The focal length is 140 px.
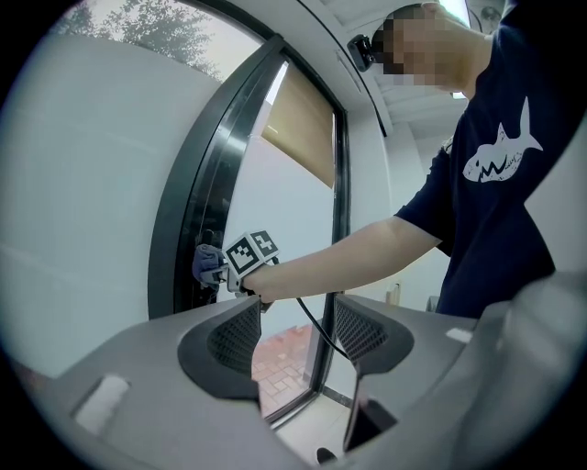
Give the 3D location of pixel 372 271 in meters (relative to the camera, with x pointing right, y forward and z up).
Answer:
(0.126, 0.202, -0.063)

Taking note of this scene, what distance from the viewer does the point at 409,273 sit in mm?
1035

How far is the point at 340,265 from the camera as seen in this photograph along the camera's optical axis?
0.690 ft

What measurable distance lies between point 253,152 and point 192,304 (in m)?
0.532

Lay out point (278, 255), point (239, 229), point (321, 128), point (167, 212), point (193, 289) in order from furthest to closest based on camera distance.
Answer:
point (321, 128), point (278, 255), point (239, 229), point (193, 289), point (167, 212)

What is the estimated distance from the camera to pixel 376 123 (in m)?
0.937

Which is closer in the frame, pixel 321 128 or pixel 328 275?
pixel 328 275

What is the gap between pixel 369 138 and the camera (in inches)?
37.75

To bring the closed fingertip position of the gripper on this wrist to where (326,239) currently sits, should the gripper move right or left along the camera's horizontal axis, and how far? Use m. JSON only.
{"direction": "right", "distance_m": 0.184}

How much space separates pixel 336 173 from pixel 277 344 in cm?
112.1

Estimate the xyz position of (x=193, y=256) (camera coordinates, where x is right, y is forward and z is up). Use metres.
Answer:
(-0.256, 0.306, -0.062)

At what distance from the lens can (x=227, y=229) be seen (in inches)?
16.27

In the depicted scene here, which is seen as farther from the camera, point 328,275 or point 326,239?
point 326,239

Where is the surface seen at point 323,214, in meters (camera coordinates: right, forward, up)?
(0.170, 0.807, 0.107)

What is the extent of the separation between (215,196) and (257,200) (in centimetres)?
16.1

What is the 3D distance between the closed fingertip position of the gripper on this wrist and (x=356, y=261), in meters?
0.130

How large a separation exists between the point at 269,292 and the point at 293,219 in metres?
0.423

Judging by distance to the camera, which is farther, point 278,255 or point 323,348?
point 323,348

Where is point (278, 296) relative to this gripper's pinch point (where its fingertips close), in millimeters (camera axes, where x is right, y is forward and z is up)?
(-38, 131, -64)

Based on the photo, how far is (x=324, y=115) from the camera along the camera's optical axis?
841mm

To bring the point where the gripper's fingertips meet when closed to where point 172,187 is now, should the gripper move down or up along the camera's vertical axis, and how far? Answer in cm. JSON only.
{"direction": "up", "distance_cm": 15.7}

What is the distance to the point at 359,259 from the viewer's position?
20.3cm

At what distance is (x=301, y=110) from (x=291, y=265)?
2.838ft

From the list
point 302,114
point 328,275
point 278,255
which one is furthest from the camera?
point 302,114

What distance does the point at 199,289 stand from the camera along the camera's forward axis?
31.6 centimetres

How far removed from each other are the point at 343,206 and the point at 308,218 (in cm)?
40.3

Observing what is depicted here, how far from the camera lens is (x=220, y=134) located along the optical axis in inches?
13.24
